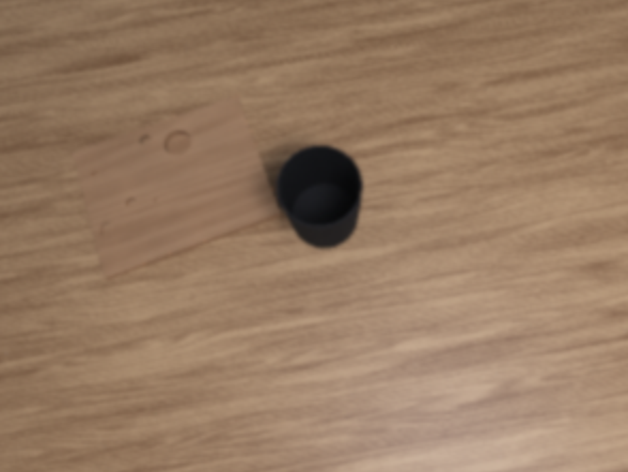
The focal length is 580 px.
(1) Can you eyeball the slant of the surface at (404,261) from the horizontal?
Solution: 0°
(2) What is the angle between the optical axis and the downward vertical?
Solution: 13°
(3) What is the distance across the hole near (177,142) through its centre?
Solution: 3.1 cm
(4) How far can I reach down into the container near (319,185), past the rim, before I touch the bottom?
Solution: 10.6 cm
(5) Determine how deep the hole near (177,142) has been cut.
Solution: 1.1 cm
